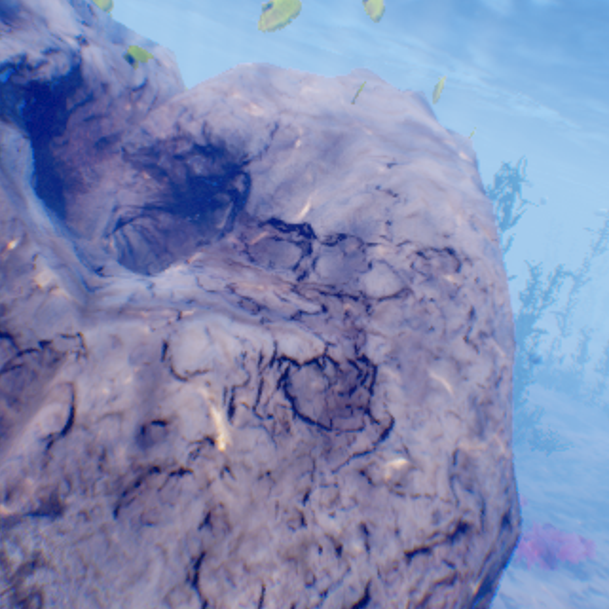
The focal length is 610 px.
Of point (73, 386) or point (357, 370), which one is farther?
point (357, 370)

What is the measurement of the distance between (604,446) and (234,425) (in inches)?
744

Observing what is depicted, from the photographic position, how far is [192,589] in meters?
4.35

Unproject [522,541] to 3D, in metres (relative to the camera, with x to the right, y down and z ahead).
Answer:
(4.02, 4.24, 11.69)

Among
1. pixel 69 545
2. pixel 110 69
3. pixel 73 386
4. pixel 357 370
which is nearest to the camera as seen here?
pixel 69 545

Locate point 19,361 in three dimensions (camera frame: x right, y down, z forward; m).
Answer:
(-2.24, 0.41, 4.95)

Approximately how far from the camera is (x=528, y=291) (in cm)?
1968

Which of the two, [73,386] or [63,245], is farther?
[63,245]

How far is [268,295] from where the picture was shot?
5420mm

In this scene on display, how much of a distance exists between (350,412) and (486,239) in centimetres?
214

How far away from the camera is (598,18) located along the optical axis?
18.0 m

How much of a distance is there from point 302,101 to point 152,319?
3391mm

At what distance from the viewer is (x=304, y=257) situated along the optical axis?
5914mm

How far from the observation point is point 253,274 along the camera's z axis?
18.7ft

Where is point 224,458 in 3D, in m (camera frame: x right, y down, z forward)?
(-0.57, 1.08, 4.63)

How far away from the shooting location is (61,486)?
14.5 feet

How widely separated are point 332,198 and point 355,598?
3.46 m

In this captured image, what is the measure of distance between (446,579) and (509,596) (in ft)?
21.0

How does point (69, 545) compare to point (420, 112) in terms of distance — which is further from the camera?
point (420, 112)

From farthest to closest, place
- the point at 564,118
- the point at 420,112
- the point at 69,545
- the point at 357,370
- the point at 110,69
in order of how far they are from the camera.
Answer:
1. the point at 564,118
2. the point at 420,112
3. the point at 110,69
4. the point at 357,370
5. the point at 69,545

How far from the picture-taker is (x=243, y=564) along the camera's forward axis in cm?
447

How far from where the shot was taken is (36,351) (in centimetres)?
491

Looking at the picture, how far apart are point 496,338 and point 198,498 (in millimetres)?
2896
